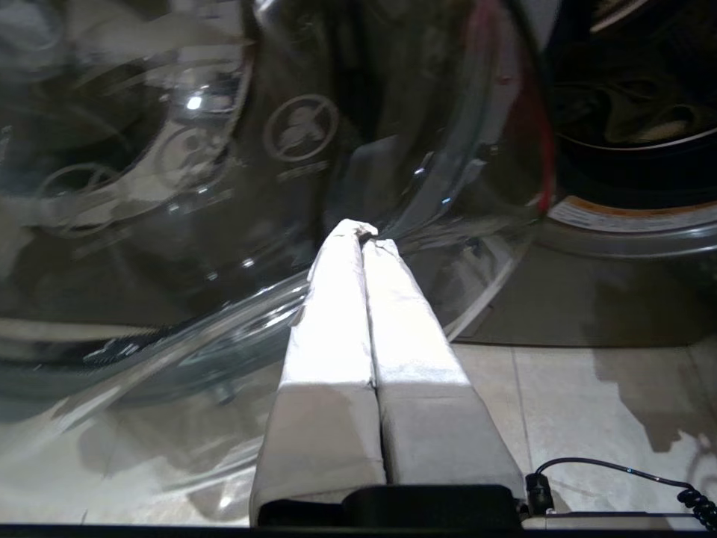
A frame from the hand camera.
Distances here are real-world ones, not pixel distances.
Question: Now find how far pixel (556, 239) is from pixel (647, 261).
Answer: 5.3 inches

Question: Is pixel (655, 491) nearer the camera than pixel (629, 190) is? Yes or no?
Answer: no

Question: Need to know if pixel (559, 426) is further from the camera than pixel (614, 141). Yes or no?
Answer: yes

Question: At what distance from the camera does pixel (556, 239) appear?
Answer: 24.7 inches

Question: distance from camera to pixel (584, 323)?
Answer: 31.5 inches

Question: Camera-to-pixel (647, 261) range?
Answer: 25.9 inches

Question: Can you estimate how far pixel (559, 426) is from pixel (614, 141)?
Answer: 17.0 inches

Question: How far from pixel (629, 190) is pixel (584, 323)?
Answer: 10.3 inches

